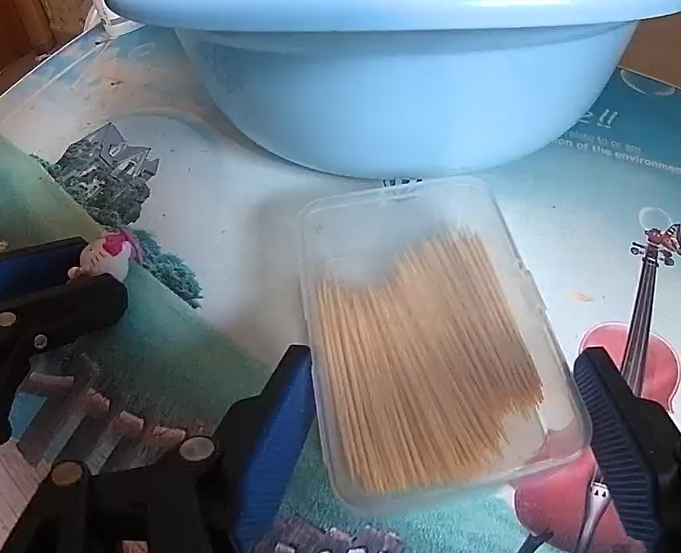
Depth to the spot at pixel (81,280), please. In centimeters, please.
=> 15 cm
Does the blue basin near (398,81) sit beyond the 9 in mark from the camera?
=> no
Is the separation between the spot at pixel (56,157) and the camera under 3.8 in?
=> no
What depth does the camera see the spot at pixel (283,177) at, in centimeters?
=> 20 cm
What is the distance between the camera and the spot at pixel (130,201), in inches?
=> 8 in
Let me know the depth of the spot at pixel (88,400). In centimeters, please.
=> 15 cm
